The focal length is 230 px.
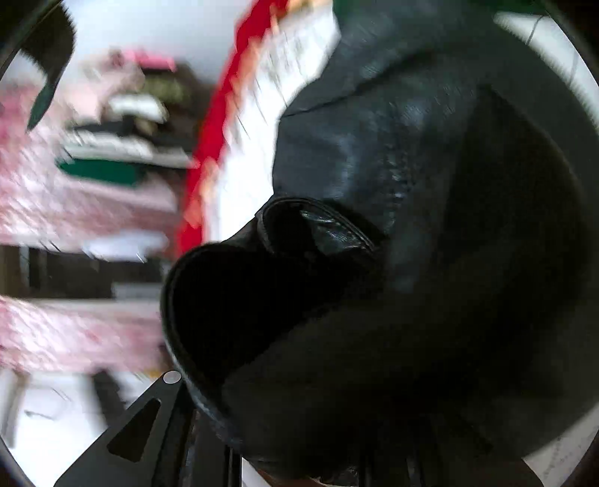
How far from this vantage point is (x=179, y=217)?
1.332 m

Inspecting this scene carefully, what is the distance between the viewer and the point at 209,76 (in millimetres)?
1105

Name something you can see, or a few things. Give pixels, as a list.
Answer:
- black jacket (431, 210)
